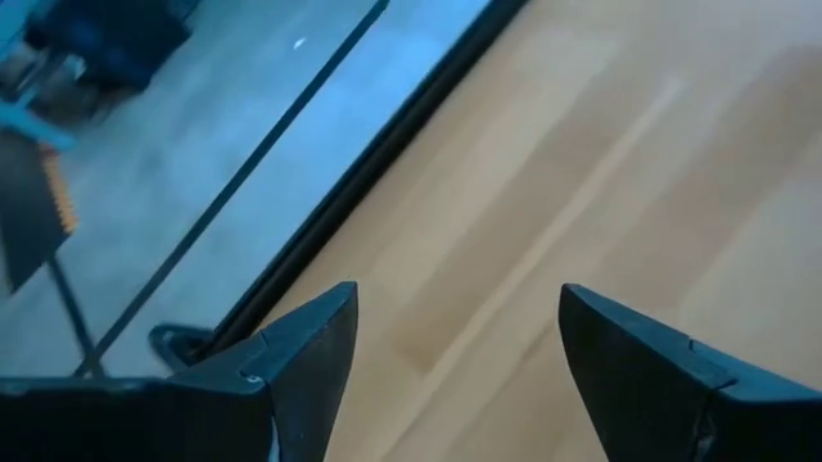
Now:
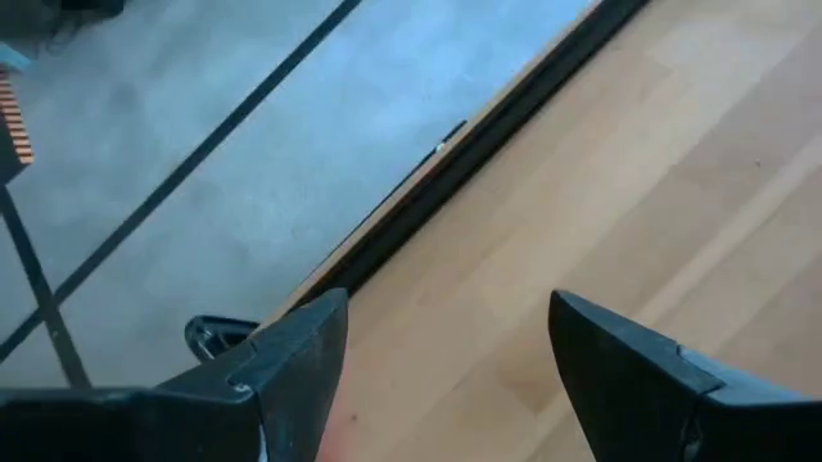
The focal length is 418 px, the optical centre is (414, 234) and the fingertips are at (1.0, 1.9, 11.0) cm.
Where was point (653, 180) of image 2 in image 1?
[514, 167]
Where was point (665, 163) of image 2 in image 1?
[523, 153]
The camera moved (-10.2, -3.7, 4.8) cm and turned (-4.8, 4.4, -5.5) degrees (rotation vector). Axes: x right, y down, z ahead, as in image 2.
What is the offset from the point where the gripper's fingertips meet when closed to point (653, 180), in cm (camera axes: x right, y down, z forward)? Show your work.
In image 1: (514, 167)
Lens distortion: small
With the camera's turn undone = (514, 167) rotated by (4.8, -4.4, 5.5) degrees = (490, 140)
Parallax in x = 490 - 653 = -163 px
Pixels from centre = 490 - 414 = 76 px
Depth = (focal length * move right - pixels from centre * move ahead) / parallax = (418 * (-10.2) - 76 * 4.8) / (-163) = (-4263.6 - 364.8) / (-163) = -4628.4 / (-163) = 28.4 cm
Right of the camera = (x - centre x) * depth / focal length = (653 - 414) * 28.4 / 418 = 16.2 cm
Down from the camera = (y - centre y) * depth / focal length = (180 - 234) * 28.4 / 418 = -3.7 cm
Offset = (right, down, depth) - fingertips = (16.2, -3.7, 28.4) - (1.0, 1.9, 11.0) = (15.2, -5.6, 17.4) cm
Between the fingers? no
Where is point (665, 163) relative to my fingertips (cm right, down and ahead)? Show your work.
In image 1: (523, 153)
Lens distortion: small
With the camera's turn undone = (523, 153) rotated by (4.8, -4.4, 5.5) degrees = (500, 127)
Parallax in x = 500 - 665 = -165 px
Pixels from centre = 500 - 414 = 86 px
Depth = (focal length * move right - pixels from centre * move ahead) / parallax = (418 * (-10.2) - 86 * 4.8) / (-165) = (-4263.6 - 412.8) / (-165) = -4676.4 / (-165) = 28.3 cm
Right of the camera: about 17.2 cm
Down from the camera: about -4.9 cm
Offset = (right, down, depth) - fingertips = (17.2, -4.9, 28.3) - (1.0, 1.9, 11.0) = (16.2, -6.8, 17.3) cm
Between the fingers? no
